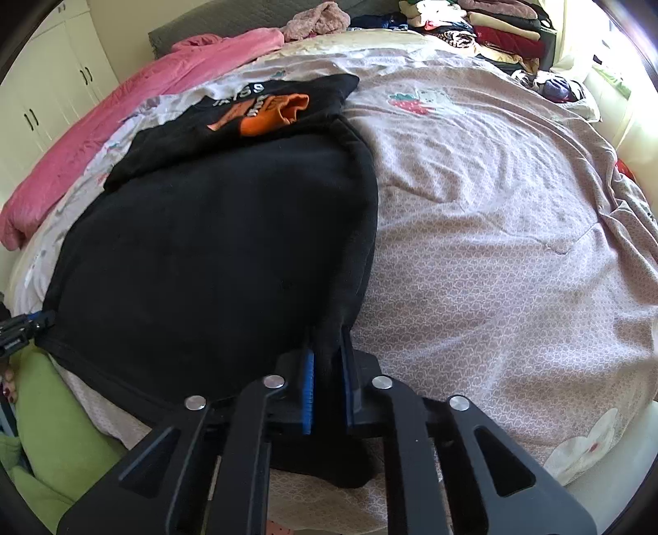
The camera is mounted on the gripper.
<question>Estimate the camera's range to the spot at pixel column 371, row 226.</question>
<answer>5.1 inches</answer>
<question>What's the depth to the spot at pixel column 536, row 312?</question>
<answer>3.7 inches</answer>
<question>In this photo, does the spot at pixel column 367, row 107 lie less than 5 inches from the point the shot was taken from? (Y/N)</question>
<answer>N</answer>
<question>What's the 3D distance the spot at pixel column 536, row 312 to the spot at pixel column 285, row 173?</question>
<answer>7.0 inches</answer>
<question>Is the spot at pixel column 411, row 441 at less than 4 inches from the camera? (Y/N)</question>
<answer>Y</answer>
